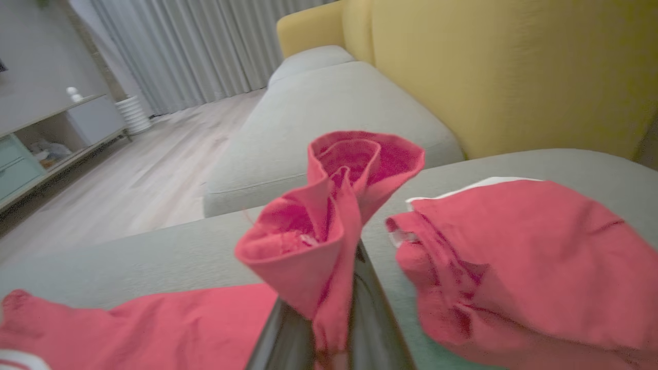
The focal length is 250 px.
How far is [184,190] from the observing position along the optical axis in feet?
4.399

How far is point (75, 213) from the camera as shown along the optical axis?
4.699 feet

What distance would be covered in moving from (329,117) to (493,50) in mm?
341

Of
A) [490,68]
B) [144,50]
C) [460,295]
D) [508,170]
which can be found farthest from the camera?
[144,50]

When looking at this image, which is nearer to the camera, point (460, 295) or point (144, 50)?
point (460, 295)

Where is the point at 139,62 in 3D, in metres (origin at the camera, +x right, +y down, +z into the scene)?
(-2.345, -1.759, 3.025)

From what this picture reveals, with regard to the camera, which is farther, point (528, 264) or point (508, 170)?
point (508, 170)

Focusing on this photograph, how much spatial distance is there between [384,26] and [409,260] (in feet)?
3.720

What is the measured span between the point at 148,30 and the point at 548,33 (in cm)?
392.5

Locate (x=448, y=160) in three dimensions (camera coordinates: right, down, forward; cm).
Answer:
(22.9, -8.7, 48.6)

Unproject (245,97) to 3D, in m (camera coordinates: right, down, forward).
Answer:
(-1.004, -1.295, 3.015)

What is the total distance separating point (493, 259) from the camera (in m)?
0.161

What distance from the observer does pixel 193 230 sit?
0.345 meters

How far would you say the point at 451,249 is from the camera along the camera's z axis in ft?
0.546

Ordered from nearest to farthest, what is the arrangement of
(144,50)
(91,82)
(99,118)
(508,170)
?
(508,170)
(99,118)
(91,82)
(144,50)

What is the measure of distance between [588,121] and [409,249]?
45.7 cm

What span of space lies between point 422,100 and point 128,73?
12.558 ft

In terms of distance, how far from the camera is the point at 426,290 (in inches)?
6.86

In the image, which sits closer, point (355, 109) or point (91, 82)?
point (355, 109)

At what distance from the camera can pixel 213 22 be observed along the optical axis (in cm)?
285.7

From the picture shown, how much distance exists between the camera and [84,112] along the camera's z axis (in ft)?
6.726

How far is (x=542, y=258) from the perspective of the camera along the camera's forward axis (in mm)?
159

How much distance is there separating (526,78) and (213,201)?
585mm
